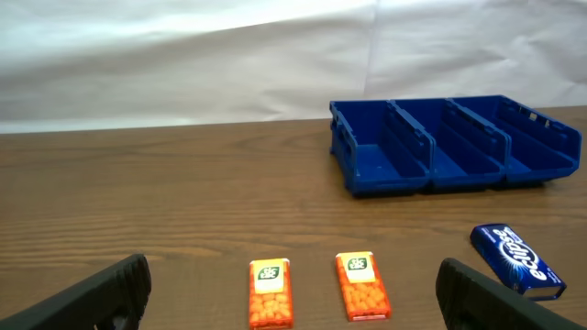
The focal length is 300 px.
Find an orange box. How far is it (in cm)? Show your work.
Location: (368, 305)
Opposite edges: (342, 290), (381, 281)
Size in the image = √((381 - 342)² + (290 - 281)²) = 40 px
Physical size ≈ 3.7 cm
Depth = focal length · physical size / size in the image = 300 · 3.7 / 40 = 27.8 cm
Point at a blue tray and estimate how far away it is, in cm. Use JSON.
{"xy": [461, 142], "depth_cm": 44.6}
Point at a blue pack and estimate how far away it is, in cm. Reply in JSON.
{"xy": [523, 270], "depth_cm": 26.7}
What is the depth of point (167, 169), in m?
0.466
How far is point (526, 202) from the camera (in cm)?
38.3
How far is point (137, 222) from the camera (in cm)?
36.5
